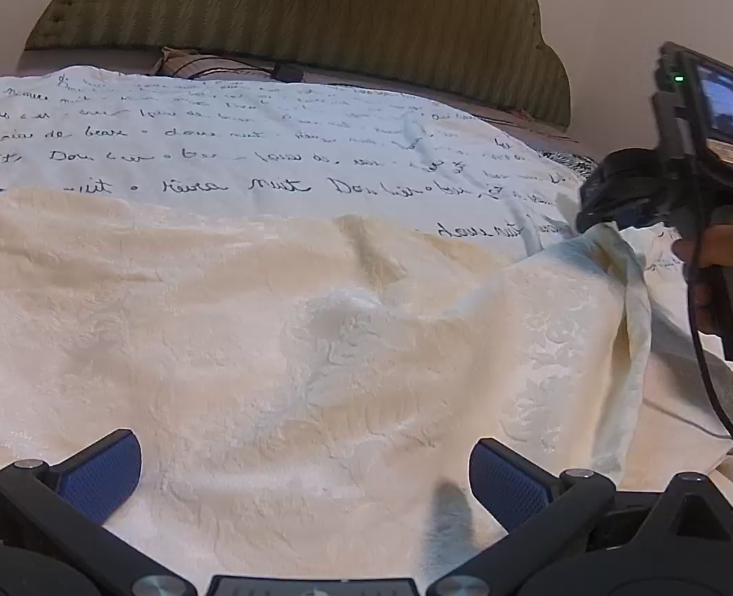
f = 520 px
the surface at 692,166 vs the cream towel @ 215,338 nearer camera = cream towel @ 215,338
the surface at 408,366 observed depth (m) = 0.179
depth of the surface at 452,135 (m) = 0.669
camera distance difference the surface at 209,114 vs the surface at 84,344 (m) = 0.328
viewer distance to the surface at 112,204 (m) = 0.215
